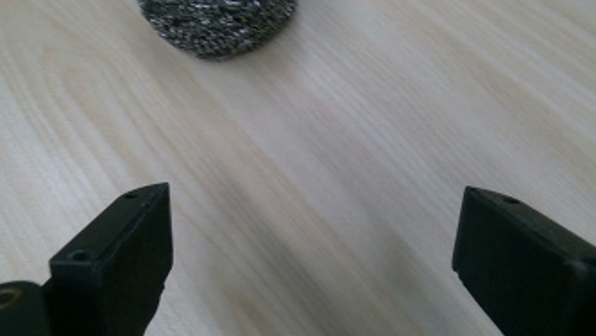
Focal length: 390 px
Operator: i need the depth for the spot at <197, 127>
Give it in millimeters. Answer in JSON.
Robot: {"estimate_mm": 139}
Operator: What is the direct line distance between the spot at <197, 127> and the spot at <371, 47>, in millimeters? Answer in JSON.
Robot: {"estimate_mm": 71}
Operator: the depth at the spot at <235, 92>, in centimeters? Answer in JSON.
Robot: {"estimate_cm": 14}
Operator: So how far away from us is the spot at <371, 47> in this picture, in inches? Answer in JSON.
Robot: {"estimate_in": 6}
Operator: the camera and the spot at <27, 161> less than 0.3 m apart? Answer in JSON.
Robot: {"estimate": true}
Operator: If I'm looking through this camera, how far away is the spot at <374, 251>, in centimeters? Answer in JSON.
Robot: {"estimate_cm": 13}
